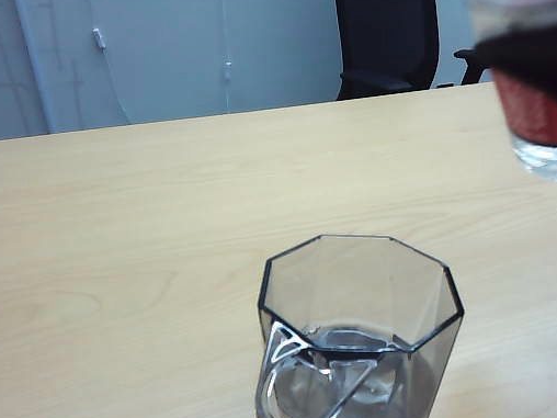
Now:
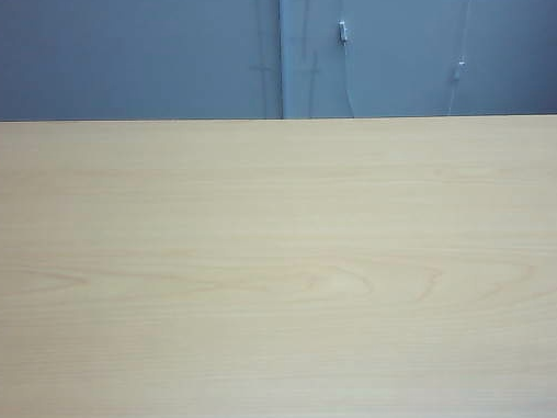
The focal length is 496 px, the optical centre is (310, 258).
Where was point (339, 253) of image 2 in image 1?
[68, 275]
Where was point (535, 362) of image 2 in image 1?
[258, 339]
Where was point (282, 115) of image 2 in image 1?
[49, 132]
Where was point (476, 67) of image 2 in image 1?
[244, 66]
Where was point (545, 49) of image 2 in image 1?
[302, 46]
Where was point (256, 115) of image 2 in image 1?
[16, 136]
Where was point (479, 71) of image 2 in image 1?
[248, 70]
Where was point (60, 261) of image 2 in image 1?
out of view
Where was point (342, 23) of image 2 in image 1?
[96, 30]
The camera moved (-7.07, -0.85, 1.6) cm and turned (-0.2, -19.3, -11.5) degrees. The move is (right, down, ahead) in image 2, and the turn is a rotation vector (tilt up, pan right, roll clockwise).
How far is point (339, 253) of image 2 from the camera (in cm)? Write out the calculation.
Same point in image 1: (68, 275)
Lens distortion: small
With the camera's turn undone = (68, 275) rotated by (0.2, 19.3, 11.5) degrees = (252, 244)
Disparity in x = 252 − 339 = -87 px
Pixels from centre = 252 − 310 = -58 px
Depth = (focal length × move right − pixels from centre × move ahead) / disparity = (496 × (-7.07) − (-58) × 1.6) / (-87) = (-3506.72 − (-92.8)) / (-87) = -3413.92 / (-87) = 39.2 cm
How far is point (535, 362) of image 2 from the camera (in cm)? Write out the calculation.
Same point in image 1: (258, 339)
Lens distortion: small
With the camera's turn undone = (258, 339) rotated by (0.2, 19.3, 11.5) degrees = (411, 343)
Disparity in x = 411 − 535 = -124 px
Pixels from centre = 411 − 310 = 101 px
Depth = (focal length × move right − pixels from centre × move ahead) / disparity = (496 × (-7.07) − 101 × 1.6) / (-124) = (-3506.72 − 161.6) / (-124) = -3668.32 / (-124) = 29.6 cm
